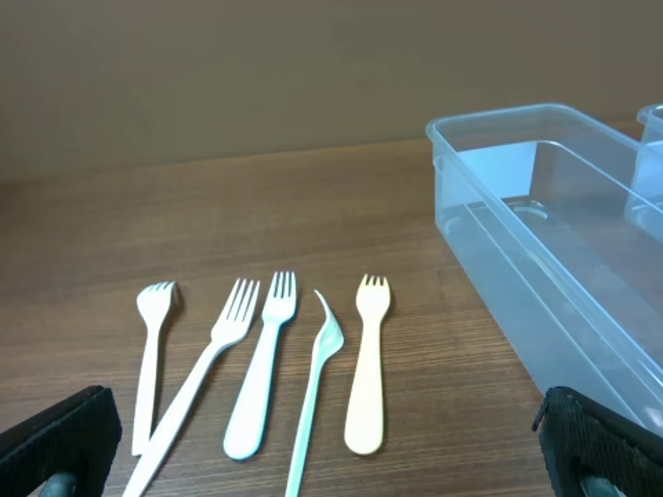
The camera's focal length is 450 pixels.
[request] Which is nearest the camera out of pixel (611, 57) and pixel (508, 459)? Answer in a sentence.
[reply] Pixel (611, 57) and pixel (508, 459) differ in depth, and the closer of them is pixel (508, 459).
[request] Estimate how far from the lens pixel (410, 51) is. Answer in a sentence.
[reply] From where the picture was taken, pixel (410, 51) is about 54.4 cm away.
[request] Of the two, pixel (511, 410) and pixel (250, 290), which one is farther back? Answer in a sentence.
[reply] Out of pixel (511, 410) and pixel (250, 290), the one further from the camera is pixel (250, 290).
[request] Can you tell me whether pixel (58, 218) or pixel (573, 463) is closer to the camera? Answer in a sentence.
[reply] Comparing pixel (58, 218) and pixel (573, 463), the smaller distance from the camera belongs to pixel (573, 463).
